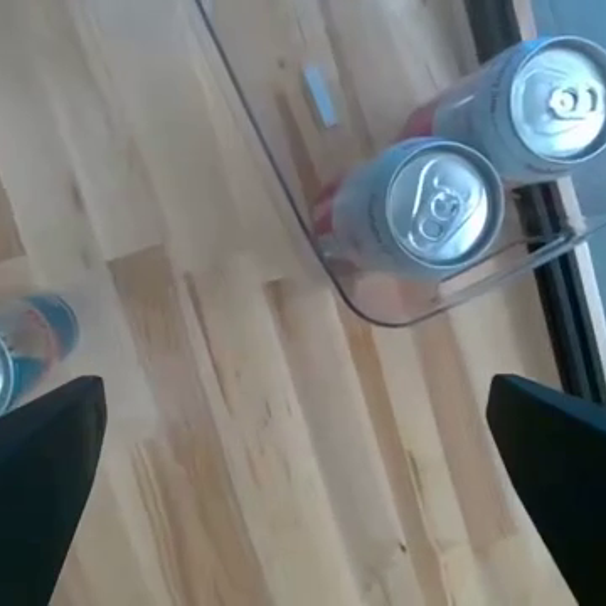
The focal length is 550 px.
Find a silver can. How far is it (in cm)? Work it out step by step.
Location: (408, 217)
Edges: (397, 272), (422, 138)
Span in the image = sqrt((422 - 397)**2 + (272 - 138)**2) = 136 px
Physical span ~ 5.9 cm
Depth = focal length * physical span / span in the image = 550 * 5.9 / 136 = 23.9 cm
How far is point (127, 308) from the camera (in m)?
0.35
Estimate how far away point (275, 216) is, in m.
0.35
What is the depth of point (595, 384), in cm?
37.8
